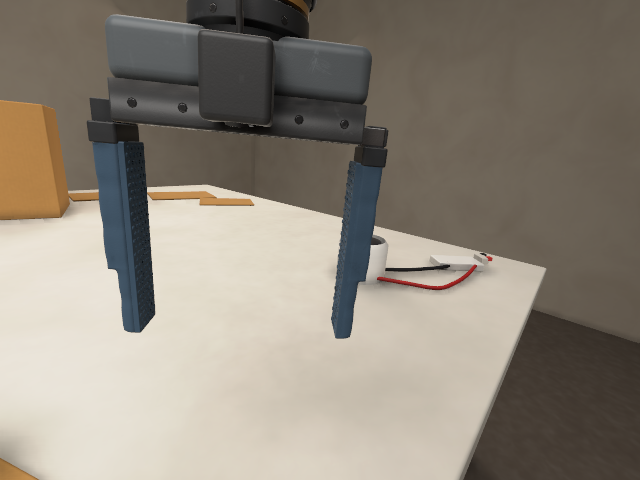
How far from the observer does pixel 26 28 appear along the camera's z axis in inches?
89.40

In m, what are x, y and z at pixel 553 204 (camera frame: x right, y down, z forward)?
(1.613, -0.245, 2.145)

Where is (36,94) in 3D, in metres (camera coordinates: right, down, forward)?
(-2.184, -1.121, 2.393)

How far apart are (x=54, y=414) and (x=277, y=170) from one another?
3678mm

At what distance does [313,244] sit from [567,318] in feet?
7.293

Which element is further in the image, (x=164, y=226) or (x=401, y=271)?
(x=164, y=226)

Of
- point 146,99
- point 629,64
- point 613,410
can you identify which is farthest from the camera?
point 629,64

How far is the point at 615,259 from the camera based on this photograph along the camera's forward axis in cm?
199.0

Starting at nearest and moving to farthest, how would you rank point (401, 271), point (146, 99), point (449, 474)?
point (146, 99)
point (449, 474)
point (401, 271)

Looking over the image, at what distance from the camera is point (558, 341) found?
1.936 metres

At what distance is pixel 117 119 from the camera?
0.510 feet

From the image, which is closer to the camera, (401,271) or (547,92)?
(401,271)

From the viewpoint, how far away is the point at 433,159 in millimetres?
2614

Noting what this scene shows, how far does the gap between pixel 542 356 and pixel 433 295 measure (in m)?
1.576

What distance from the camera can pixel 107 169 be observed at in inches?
6.74

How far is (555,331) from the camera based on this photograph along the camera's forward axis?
205.0cm

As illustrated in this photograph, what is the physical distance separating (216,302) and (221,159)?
3453 mm

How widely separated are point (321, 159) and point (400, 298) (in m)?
2.895

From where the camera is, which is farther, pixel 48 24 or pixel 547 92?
pixel 48 24

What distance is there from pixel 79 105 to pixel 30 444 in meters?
3.169

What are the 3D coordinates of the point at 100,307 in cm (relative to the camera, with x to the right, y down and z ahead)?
(-38.7, 11.9, 54.7)

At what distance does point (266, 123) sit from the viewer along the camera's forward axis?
142mm

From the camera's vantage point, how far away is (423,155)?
266.2 cm
